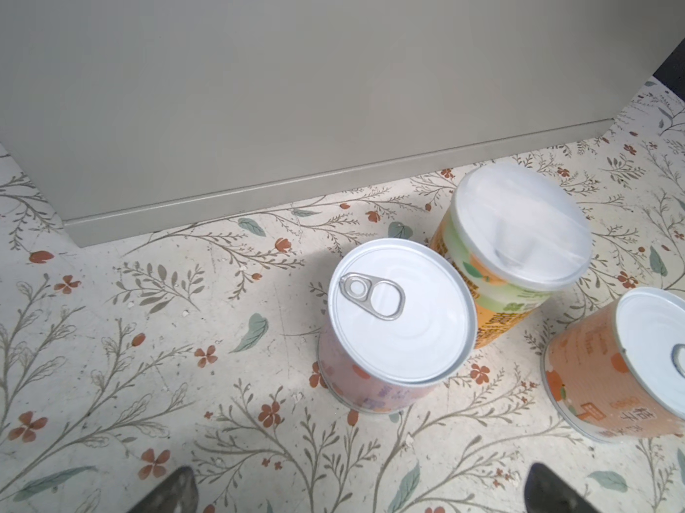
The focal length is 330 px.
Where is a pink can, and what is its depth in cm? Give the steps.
Position in the image: (391, 327)
Opposite edges: (326, 316), (476, 341)
Size in the image = sqrt((476 - 326)^2 + (341 - 316)^2) = 152 px
Real size ≈ 7.2 cm
Distance from the camera = focal length * real size / size in the image = 330 * 7.2 / 152 = 15.6 cm
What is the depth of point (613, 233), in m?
0.32
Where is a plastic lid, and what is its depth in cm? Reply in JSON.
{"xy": [514, 229], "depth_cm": 16.1}
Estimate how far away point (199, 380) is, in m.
0.19
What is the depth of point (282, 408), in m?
0.19
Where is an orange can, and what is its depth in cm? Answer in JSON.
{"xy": [647, 366], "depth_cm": 17.2}
